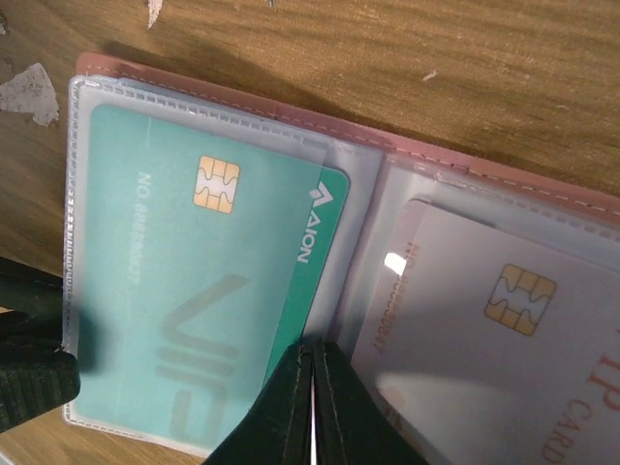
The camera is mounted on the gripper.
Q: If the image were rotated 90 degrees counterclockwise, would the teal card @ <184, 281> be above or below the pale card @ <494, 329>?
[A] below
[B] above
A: [A] below
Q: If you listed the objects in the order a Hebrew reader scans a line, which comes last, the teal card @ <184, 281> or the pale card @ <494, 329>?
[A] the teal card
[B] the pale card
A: [A] the teal card
